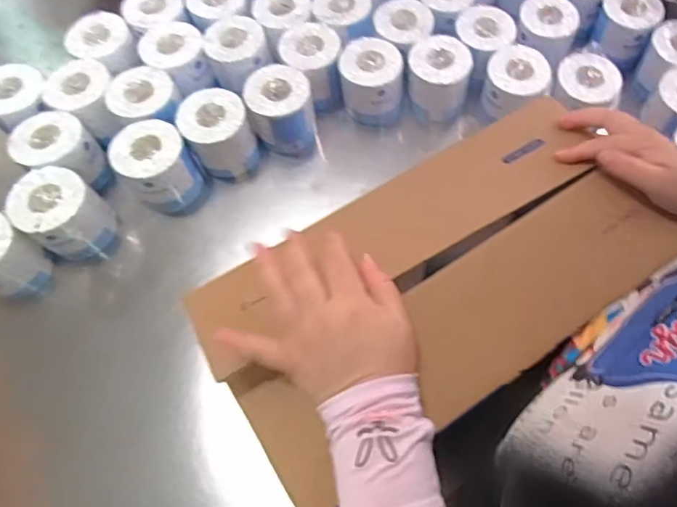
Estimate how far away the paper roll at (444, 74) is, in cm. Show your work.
Opposite edges: (441, 35), (441, 125)
Real size ≈ 15.2 cm
Size in pixels = 125 - 35 = 90 px
Focal length ≈ 560 px
Distance from the camera = focal length · real size / size in pixels = 560 · 15.2 / 90 = 94.6 cm
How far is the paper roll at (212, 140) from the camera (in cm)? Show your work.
Opposite edges: (198, 90), (243, 179)
Real size ≈ 15.7 cm
Size in pixels = √((243 - 198)² + (179 - 90)²) = 100 px
Distance from the camera = focal length · real size / size in pixels = 560 · 15.7 / 100 = 87.9 cm
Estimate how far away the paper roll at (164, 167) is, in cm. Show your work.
Opposite edges: (130, 124), (184, 215)
Real size ≈ 16.2 cm
Size in pixels = √((184 - 130)² + (215 - 124)²) = 106 px
Distance from the camera = focal length · real size / size in pixels = 560 · 16.2 / 106 = 85.6 cm
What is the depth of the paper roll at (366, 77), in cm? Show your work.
Opposite edges: (371, 37), (371, 126)
Real size ≈ 15.0 cm
Size in pixels = 126 - 37 = 89 px
Distance from the camera = focal length · real size / size in pixels = 560 · 15.0 / 89 = 94.4 cm
